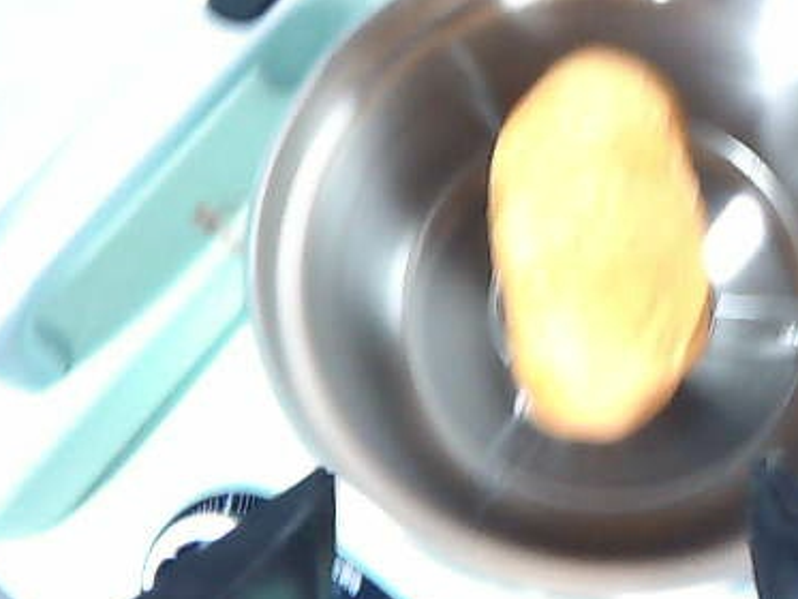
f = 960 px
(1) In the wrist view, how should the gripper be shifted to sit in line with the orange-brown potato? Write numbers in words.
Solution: Twelve millimetres to the right, ten millimetres up.
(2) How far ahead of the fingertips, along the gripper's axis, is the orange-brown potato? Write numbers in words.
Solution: Ninety-six millimetres.
